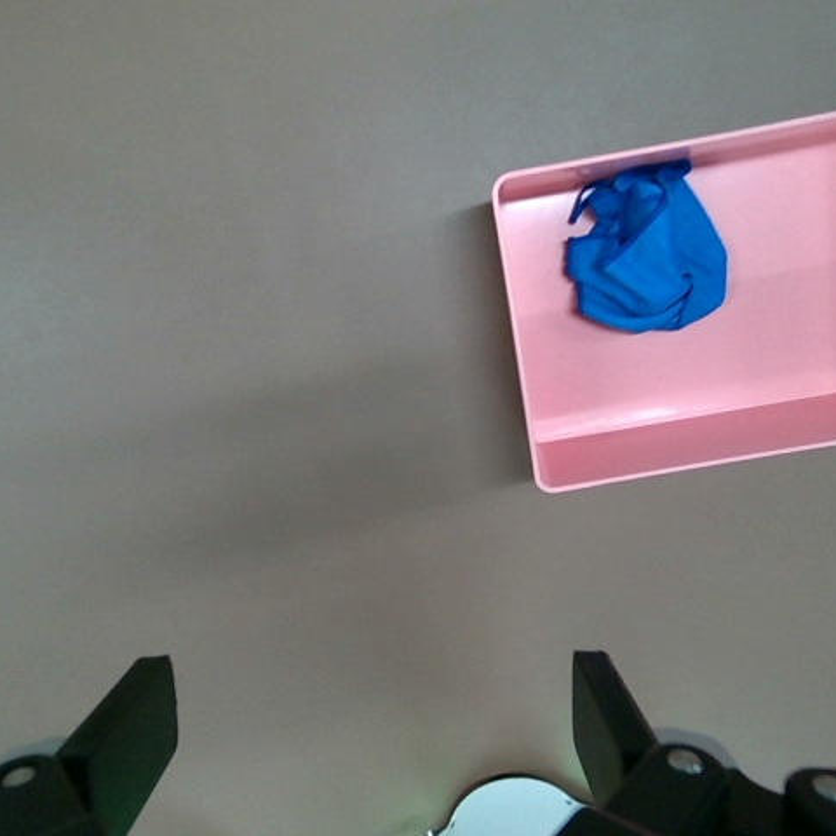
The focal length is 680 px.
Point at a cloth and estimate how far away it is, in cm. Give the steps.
Location: (645, 260)
Endpoints: (568, 276), (715, 227)
Span in pixels = sqrt((715 - 568)^2 + (276 - 227)^2) = 155 px
True span: about 12.8 cm
Depth = focal length * true span / span in pixels = 680 * 12.8 / 155 = 56.2 cm
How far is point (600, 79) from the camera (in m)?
0.549
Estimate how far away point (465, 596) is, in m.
0.664
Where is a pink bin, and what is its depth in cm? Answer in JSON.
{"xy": [763, 366], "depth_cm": 60.2}
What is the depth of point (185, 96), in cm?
55.8
